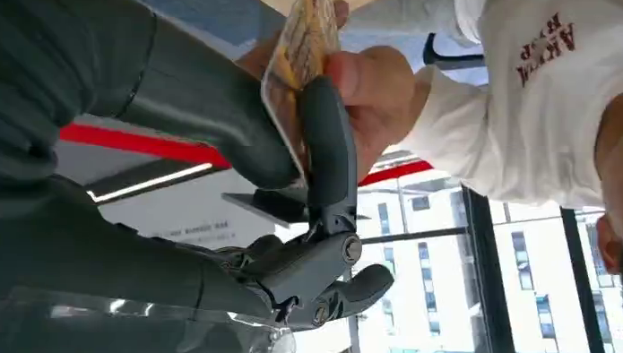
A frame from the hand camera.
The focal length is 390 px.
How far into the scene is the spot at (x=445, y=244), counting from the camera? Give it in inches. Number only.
136.7

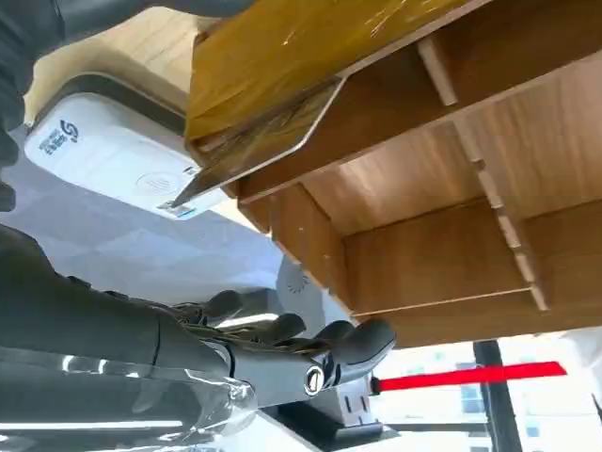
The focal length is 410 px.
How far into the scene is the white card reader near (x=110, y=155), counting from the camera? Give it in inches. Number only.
9.2

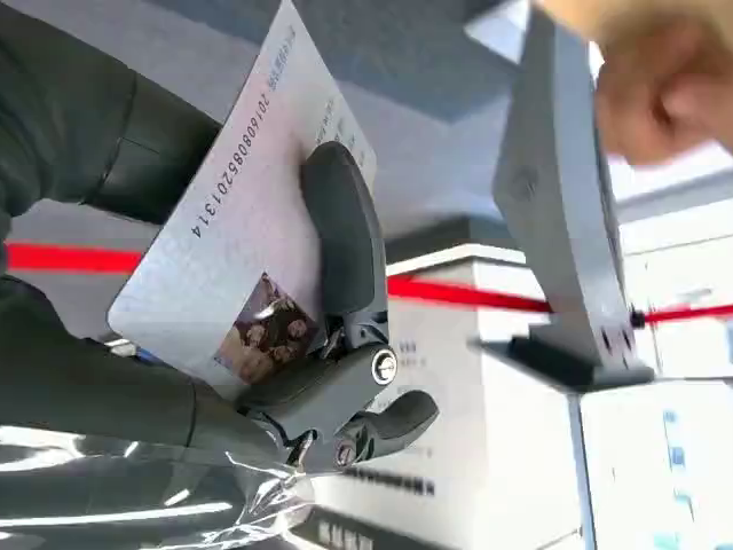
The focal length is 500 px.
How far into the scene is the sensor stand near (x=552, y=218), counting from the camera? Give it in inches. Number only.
47.4

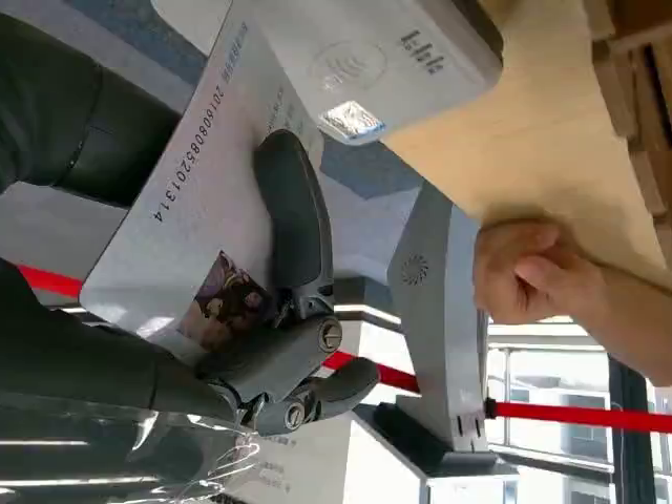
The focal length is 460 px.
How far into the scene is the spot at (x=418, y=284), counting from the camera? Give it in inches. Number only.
52.6

